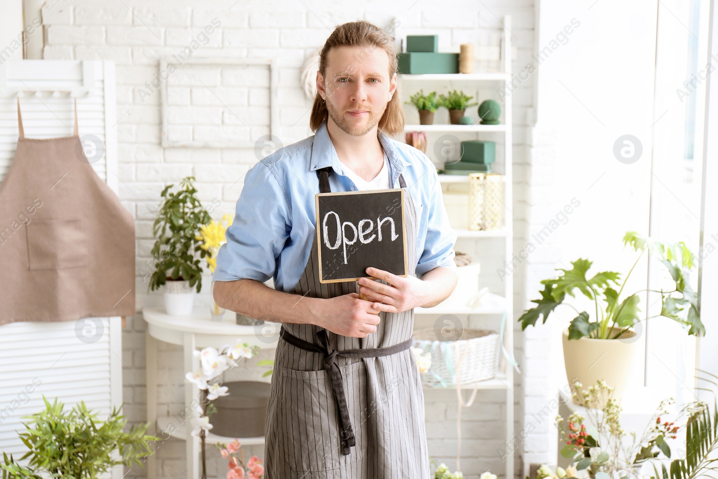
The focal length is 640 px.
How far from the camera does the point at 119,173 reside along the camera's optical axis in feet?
9.90

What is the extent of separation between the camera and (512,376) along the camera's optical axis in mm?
2893

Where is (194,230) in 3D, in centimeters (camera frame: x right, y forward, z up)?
(-72, 278, 4)

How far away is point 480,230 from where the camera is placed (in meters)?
2.86

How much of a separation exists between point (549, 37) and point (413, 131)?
75cm

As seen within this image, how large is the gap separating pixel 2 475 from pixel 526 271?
91.0 inches

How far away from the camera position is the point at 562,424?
7.16 ft

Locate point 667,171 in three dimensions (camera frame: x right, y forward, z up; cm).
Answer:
(135, 278, 30)

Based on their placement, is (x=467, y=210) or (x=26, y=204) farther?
(x=467, y=210)

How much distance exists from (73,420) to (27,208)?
869mm

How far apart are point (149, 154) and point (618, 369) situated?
226 centimetres

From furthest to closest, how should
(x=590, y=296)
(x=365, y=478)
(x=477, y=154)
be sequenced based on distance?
(x=477, y=154)
(x=590, y=296)
(x=365, y=478)

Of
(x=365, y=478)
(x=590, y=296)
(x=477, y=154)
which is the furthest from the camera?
(x=477, y=154)

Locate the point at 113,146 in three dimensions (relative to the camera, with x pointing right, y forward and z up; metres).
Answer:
(-1.04, 2.70, 0.39)

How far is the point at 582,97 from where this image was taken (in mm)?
2896

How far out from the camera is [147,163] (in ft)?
9.93

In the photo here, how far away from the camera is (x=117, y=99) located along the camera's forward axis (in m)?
2.98

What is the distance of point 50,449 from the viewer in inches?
90.1

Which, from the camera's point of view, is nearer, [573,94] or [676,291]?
[676,291]

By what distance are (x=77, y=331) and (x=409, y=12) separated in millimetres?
2049

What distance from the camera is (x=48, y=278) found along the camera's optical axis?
2615mm

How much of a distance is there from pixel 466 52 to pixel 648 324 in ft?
4.82

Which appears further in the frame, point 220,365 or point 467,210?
point 467,210
